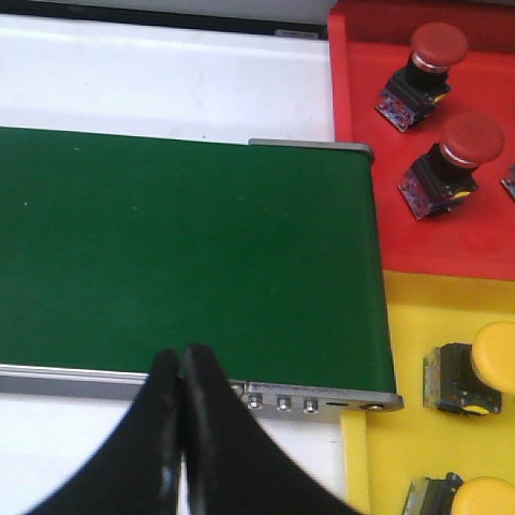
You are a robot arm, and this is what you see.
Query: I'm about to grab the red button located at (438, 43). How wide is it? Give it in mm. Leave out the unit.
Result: 36
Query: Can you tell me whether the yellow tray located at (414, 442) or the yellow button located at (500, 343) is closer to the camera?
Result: yellow button
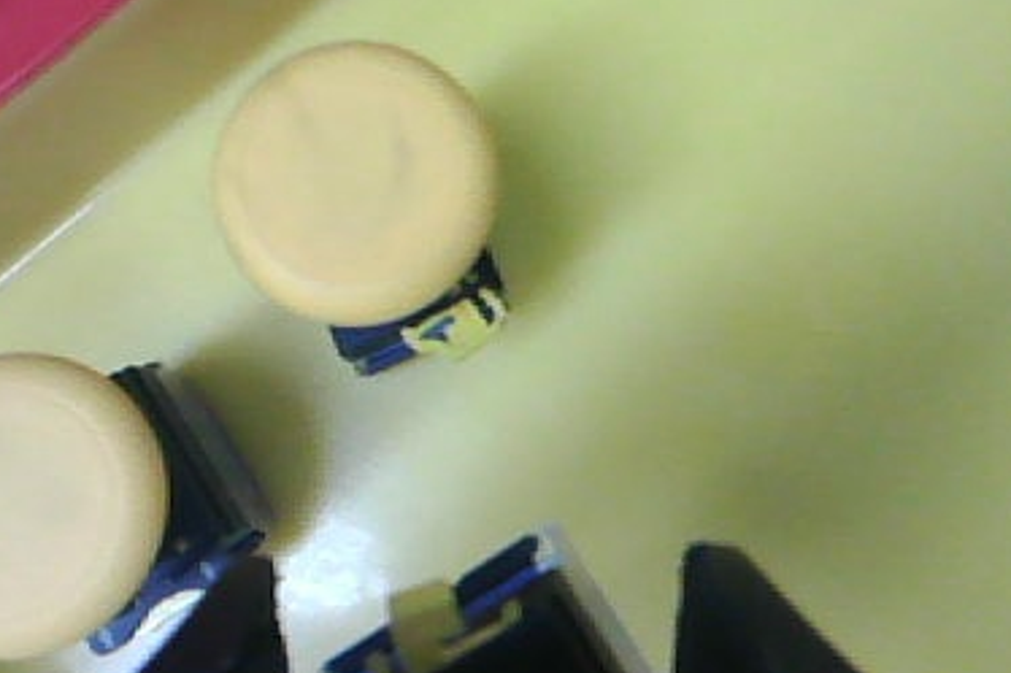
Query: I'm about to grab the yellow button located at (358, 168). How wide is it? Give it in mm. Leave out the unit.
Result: 38
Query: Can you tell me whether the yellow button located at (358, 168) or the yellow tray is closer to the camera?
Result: yellow button
